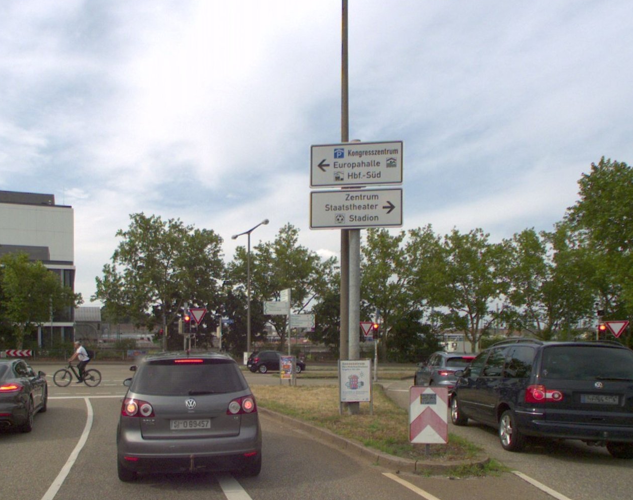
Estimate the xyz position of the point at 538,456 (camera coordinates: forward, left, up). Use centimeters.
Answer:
(740, -318, -298)

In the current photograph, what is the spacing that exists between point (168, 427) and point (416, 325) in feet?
172

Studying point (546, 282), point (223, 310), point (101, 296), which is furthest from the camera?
point (546, 282)

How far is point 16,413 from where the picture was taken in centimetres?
731

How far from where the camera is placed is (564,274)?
60.8 meters

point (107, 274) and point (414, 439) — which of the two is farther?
point (107, 274)

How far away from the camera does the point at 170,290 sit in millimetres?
40771

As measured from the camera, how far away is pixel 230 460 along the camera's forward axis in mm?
5080

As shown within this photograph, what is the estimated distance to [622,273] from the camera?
130 feet

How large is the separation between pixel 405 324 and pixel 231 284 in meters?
20.1

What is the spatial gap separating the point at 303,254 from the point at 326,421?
40.1 meters

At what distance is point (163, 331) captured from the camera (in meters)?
40.8

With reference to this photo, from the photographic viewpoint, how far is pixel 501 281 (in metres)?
57.8

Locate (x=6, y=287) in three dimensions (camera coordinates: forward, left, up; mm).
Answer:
(40539, 28133, -2826)

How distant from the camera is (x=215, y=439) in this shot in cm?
503

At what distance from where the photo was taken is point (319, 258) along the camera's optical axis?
48874 millimetres

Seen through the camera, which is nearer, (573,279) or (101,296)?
(101,296)

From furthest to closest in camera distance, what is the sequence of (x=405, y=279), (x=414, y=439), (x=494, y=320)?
(x=494, y=320) > (x=405, y=279) > (x=414, y=439)

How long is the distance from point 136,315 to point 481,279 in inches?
1450

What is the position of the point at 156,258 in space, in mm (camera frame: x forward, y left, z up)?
(40898, 13770, -549)

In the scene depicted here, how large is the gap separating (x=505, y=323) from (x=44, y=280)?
2149 inches

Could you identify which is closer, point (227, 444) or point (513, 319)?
point (227, 444)

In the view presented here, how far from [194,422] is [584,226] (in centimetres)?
4906
